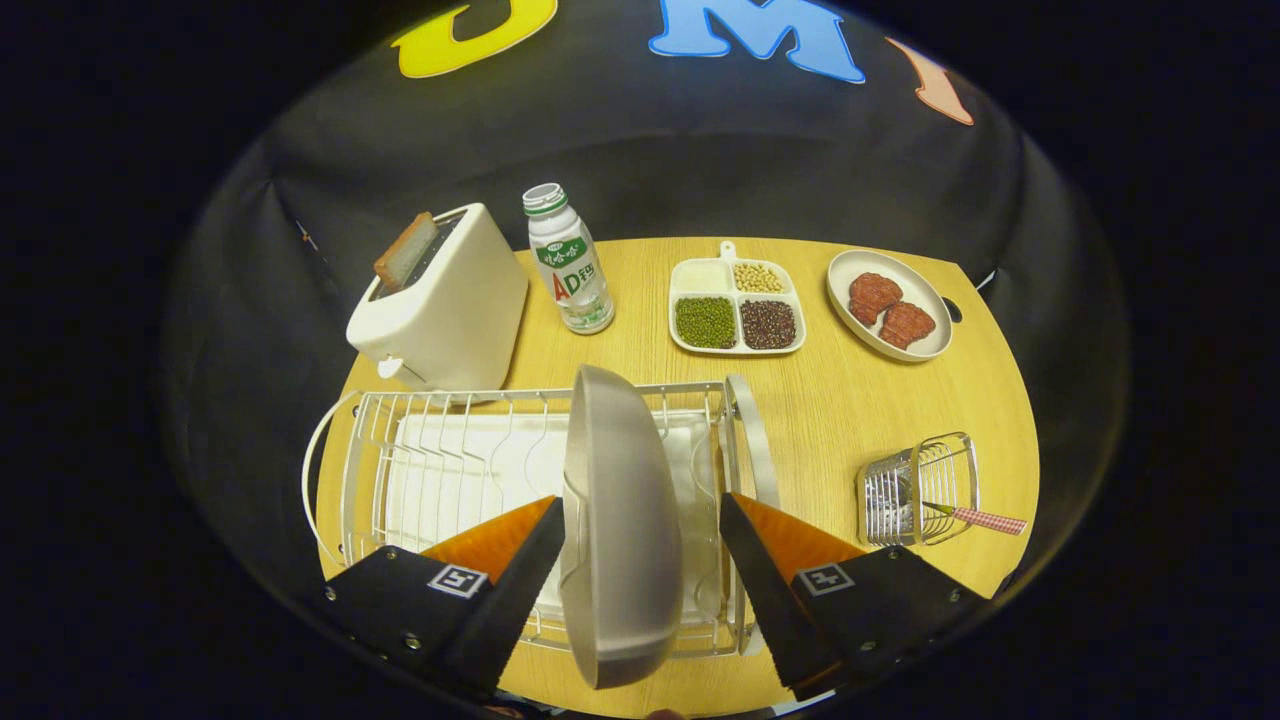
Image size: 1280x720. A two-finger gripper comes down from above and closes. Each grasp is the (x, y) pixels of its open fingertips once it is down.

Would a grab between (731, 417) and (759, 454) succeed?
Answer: No

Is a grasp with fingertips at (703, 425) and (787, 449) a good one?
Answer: Yes

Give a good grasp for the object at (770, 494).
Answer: [[720, 436], [769, 432]]

